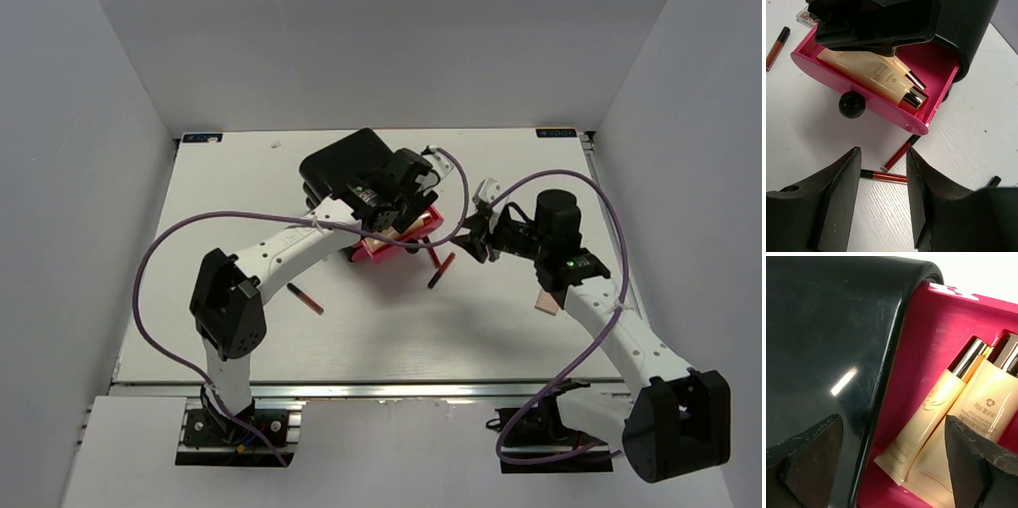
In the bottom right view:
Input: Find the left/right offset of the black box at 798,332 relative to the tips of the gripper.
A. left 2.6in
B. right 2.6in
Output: A.
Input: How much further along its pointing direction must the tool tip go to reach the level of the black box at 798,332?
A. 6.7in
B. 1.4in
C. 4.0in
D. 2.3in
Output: D.
